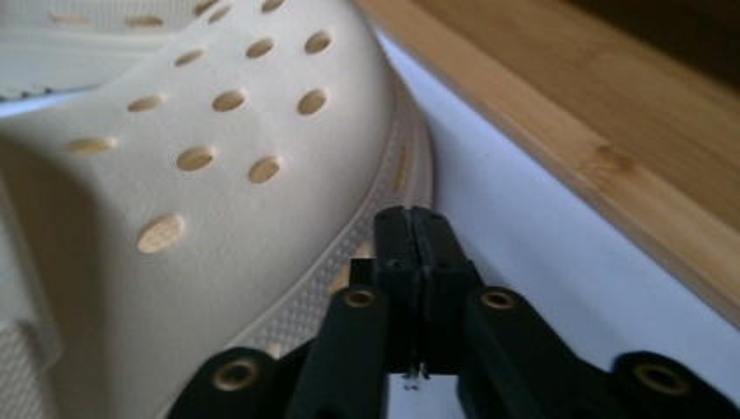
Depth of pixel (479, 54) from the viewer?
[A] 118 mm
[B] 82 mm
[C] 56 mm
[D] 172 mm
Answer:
[D] 172 mm
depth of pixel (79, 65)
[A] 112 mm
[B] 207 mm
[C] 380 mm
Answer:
[B] 207 mm
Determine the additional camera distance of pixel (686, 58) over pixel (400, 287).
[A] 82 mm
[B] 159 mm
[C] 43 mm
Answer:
[A] 82 mm
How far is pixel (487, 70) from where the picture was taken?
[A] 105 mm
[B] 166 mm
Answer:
[B] 166 mm
